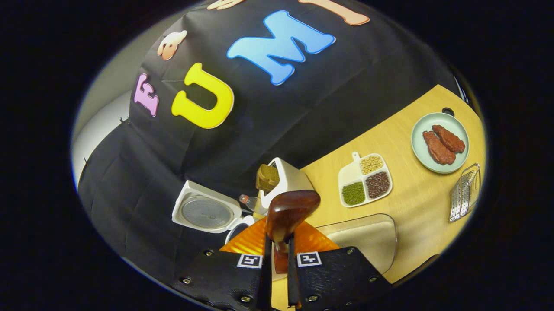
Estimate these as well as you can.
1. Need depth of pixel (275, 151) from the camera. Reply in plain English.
It's 71.0 cm away.
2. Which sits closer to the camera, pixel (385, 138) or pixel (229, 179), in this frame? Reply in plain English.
Pixel (385, 138).
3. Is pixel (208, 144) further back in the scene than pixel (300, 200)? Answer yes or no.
yes
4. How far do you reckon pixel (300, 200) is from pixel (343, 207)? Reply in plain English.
They're about 37.9 cm apart.
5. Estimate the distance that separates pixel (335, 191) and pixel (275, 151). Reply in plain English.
Around 38.5 cm.
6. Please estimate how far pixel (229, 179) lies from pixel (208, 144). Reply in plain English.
Roughly 28.5 cm in a straight line.
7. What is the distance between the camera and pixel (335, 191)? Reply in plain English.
I'd estimate 43.6 cm.
